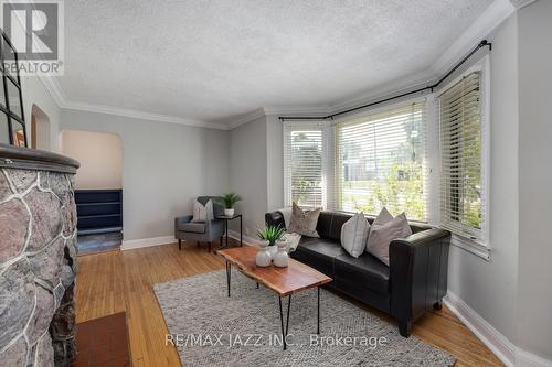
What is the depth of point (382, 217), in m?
2.729
